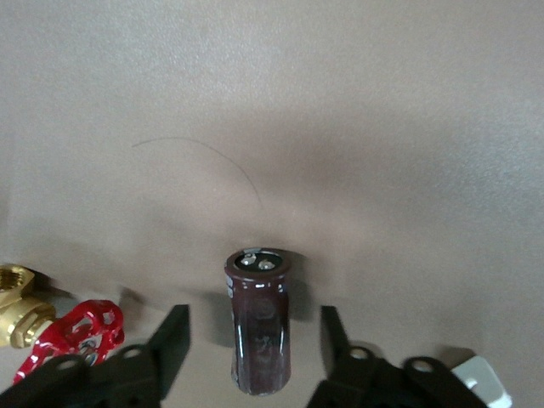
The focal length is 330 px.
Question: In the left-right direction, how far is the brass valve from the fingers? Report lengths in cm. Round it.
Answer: Probably 11 centimetres to the left.

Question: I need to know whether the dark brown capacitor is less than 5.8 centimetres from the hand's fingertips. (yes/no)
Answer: Yes.

